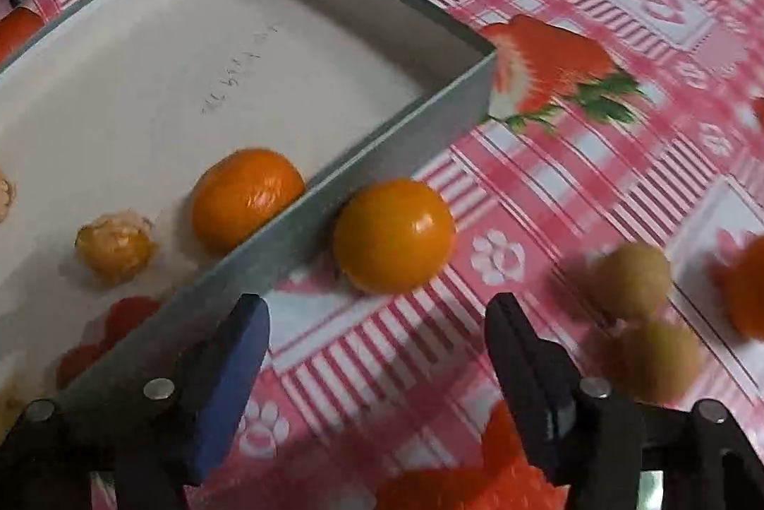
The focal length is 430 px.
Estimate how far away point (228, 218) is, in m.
0.119
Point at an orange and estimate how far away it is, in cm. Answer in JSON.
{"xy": [395, 234], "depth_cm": 11.4}
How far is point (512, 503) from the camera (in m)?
0.098
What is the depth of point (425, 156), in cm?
15.1
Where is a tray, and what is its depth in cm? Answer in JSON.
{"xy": [243, 37], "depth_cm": 20.2}
